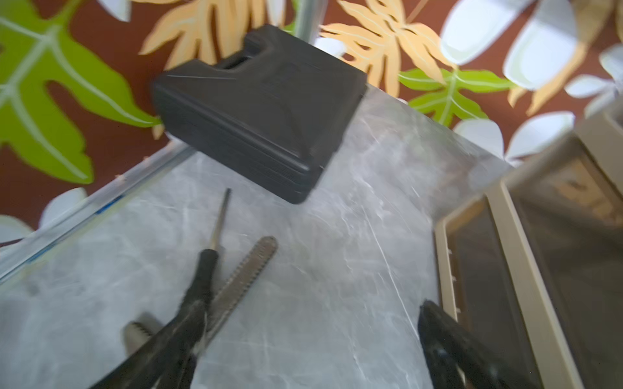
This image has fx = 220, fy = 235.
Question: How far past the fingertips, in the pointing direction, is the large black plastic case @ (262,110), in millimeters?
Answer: 174 mm

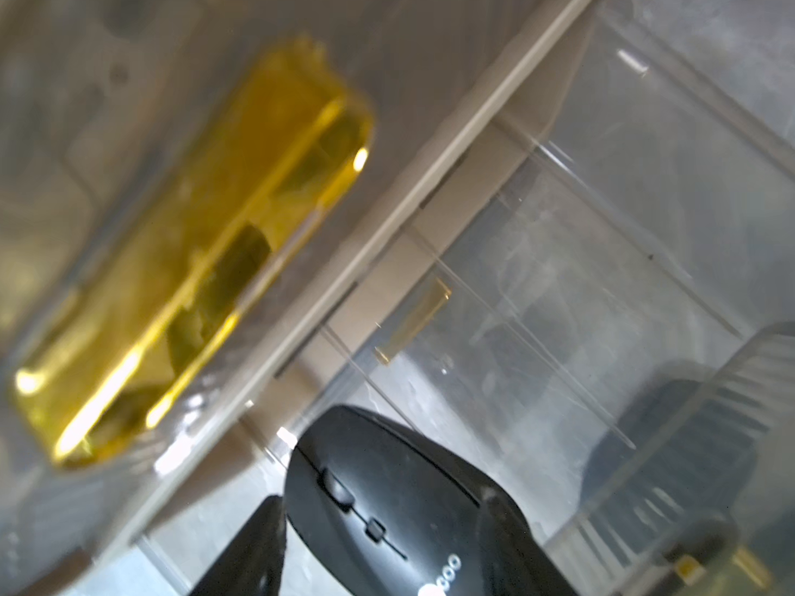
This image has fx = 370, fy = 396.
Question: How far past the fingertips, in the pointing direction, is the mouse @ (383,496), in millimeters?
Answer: 26 mm

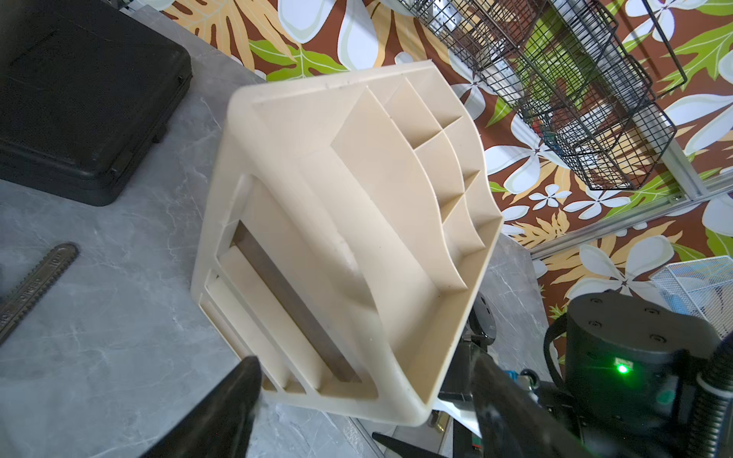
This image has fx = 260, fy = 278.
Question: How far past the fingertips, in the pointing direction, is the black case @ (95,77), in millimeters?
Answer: 258 mm

